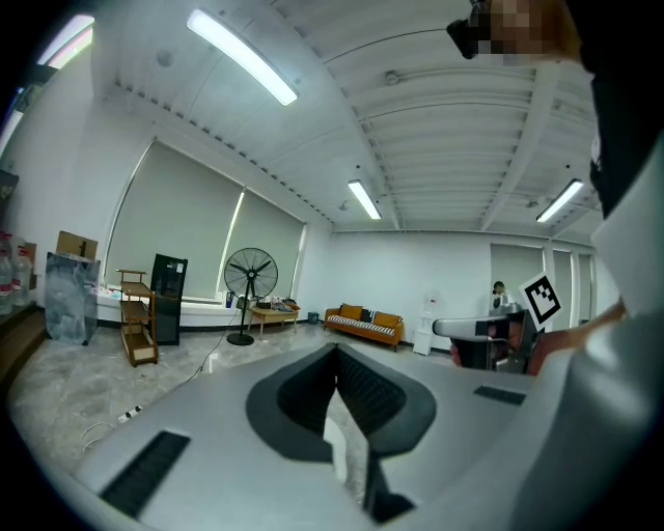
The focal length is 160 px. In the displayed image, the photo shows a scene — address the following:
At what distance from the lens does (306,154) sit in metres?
2.033

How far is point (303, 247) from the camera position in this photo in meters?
3.895

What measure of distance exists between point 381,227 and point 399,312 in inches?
85.08

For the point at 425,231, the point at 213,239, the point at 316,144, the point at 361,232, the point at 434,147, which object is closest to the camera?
the point at 434,147

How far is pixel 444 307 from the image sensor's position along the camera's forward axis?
9.569 ft

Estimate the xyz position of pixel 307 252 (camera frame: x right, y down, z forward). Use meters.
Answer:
(-0.615, -0.406, 3.928)

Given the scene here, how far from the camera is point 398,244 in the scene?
12.191 feet

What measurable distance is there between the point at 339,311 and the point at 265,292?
220.7 centimetres

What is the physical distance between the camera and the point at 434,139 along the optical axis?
52.49 inches

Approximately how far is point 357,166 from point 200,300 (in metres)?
3.266

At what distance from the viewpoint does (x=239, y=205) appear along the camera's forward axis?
2.527 metres

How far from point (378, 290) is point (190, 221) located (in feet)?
13.119

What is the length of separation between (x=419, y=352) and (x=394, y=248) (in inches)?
96.16

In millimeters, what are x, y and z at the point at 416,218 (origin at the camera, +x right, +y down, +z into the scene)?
(1963, -1168, 3289)

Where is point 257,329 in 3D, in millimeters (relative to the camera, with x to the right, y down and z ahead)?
(-1439, 1185, 2776)

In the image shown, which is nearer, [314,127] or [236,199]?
[314,127]

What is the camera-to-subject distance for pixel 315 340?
2.866 m

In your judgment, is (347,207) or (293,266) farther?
(293,266)

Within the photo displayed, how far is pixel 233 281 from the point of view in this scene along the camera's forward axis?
2.057 m

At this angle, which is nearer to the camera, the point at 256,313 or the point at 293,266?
the point at 256,313

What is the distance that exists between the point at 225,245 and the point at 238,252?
621 millimetres

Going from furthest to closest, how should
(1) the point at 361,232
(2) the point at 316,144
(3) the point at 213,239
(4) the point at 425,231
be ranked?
(1) the point at 361,232 > (4) the point at 425,231 > (3) the point at 213,239 > (2) the point at 316,144

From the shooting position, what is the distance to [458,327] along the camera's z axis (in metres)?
0.177
